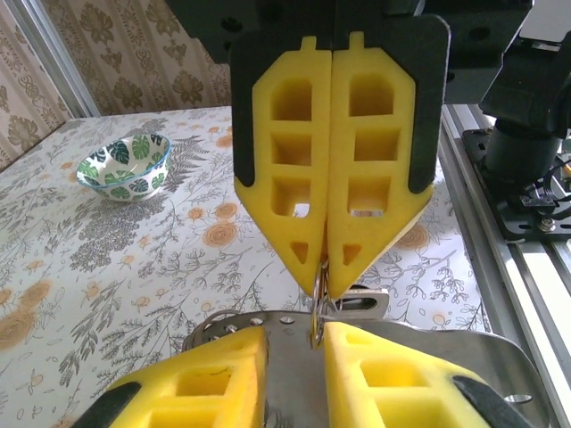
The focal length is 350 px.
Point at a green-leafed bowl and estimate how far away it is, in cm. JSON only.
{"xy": [137, 178], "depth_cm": 41.6}
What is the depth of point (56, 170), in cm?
57.0
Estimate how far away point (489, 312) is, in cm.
28.0
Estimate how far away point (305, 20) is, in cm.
8.6
